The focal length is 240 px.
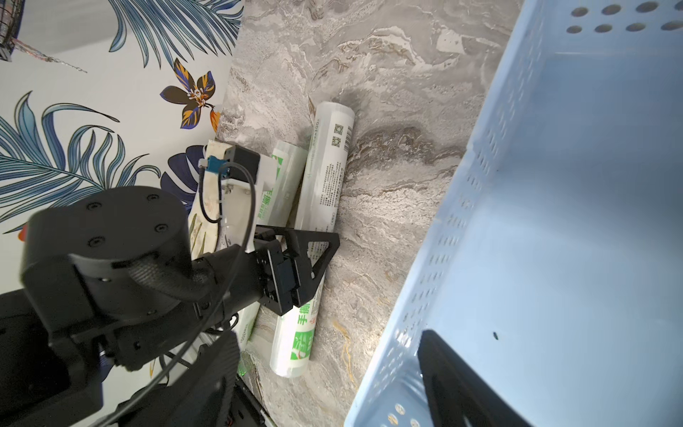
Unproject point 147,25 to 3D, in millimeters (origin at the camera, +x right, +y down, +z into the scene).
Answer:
(-375, -352, 489)

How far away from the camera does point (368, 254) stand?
0.273 metres

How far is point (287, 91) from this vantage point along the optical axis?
15.61 inches

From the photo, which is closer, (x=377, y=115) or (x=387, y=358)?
(x=387, y=358)

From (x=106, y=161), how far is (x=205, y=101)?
238 mm

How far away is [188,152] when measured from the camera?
582 millimetres

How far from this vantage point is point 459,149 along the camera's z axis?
0.753 feet

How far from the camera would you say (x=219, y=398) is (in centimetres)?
8.1

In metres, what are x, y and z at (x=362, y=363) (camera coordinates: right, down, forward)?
(0.035, 0.157, 0.262)

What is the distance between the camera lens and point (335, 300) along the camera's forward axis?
0.957 ft

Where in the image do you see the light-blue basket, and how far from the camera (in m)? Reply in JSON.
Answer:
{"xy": [554, 184], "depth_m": 0.186}

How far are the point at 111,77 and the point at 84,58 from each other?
0.136ft

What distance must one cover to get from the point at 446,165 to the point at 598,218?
0.110 m

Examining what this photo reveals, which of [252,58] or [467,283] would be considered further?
[252,58]

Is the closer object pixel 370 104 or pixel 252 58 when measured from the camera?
pixel 370 104

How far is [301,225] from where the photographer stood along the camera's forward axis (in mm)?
301

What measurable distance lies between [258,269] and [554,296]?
24.1cm

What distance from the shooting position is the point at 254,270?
223 millimetres
